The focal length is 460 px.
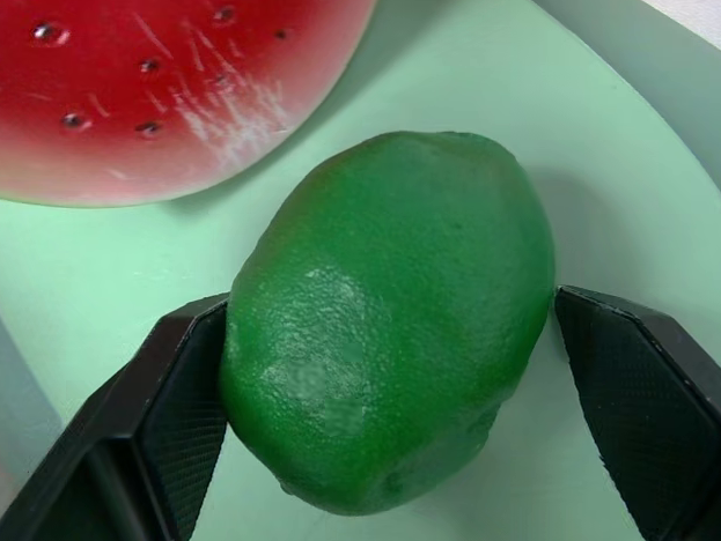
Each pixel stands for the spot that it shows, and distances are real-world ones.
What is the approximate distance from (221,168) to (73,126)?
3.9 centimetres

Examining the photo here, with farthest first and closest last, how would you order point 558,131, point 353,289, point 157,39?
point 558,131 > point 157,39 > point 353,289

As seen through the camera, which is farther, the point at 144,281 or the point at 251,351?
the point at 144,281

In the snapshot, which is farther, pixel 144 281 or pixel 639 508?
pixel 144 281

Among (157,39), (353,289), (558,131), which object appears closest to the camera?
(353,289)

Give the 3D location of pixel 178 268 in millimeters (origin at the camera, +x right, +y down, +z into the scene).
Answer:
(-51, 0, 128)

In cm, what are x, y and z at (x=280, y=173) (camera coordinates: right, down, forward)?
(-2.2, -2.7, 12.8)

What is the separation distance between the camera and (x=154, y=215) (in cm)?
13.2

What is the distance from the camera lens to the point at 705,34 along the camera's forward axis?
0.117m

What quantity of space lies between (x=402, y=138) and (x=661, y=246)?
7.0 cm

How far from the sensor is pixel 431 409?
0.227ft

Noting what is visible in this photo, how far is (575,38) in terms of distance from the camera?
0.401 ft

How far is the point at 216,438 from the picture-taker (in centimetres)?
8.1

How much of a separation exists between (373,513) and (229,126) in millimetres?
96

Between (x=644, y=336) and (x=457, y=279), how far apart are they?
30 millimetres

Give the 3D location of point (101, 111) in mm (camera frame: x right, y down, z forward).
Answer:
(-55, -34, 95)

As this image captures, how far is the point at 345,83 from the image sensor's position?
0.430ft

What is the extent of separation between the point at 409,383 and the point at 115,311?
97mm

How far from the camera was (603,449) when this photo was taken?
3.15 inches

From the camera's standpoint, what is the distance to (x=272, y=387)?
70 millimetres

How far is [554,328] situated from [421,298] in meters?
0.047

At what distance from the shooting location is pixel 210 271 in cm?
12.6
